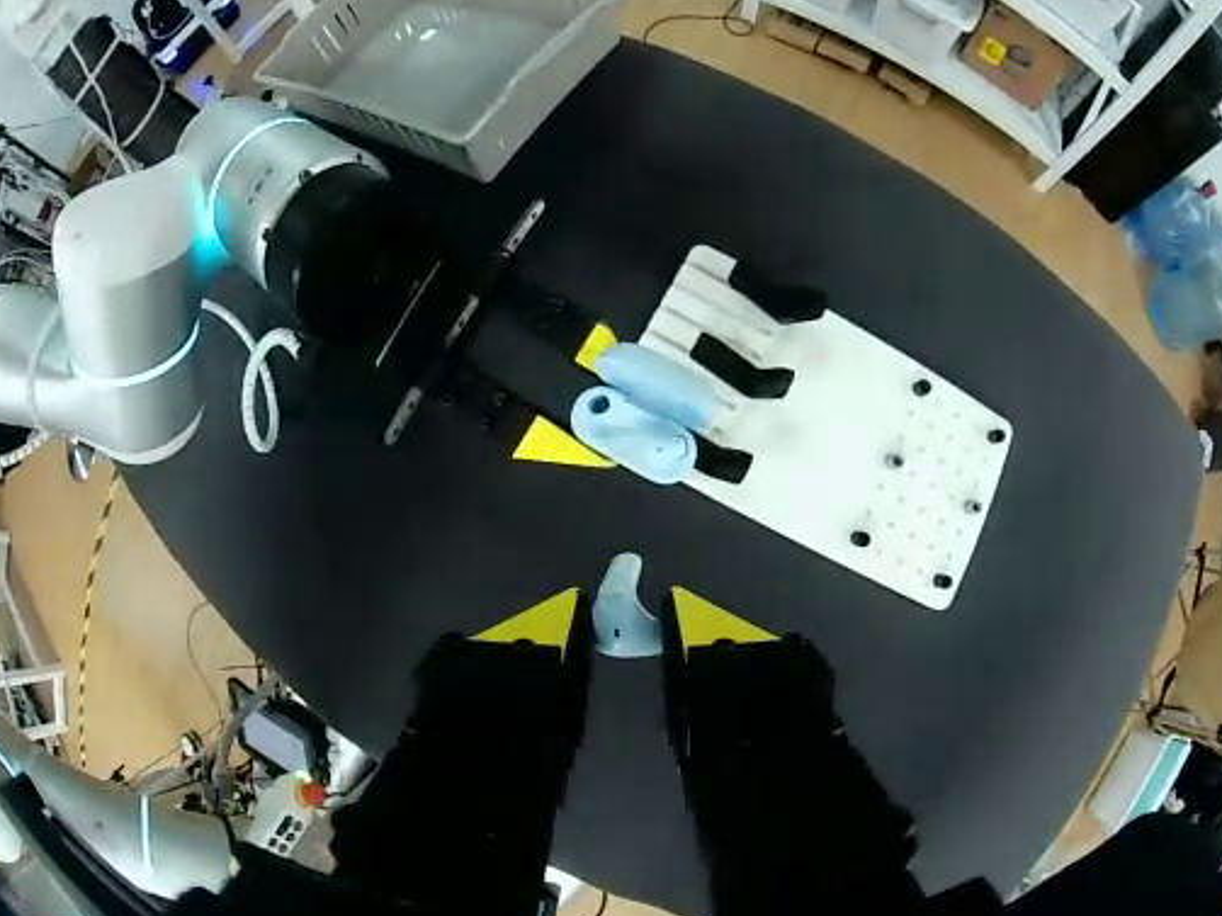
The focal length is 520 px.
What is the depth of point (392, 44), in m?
0.429
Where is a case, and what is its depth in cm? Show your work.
Pixel: (637, 428)
Endpoints: (574, 404), (691, 468)
Apparent size = √((691 - 574)² + (468 - 404)²) = 133 px
Real size ≈ 5.1 cm
Distance from the camera = focal length · real size / apparent size = 520 · 5.1 / 133 = 19.9 cm
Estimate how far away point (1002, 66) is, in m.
1.031
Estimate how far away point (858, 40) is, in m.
1.182
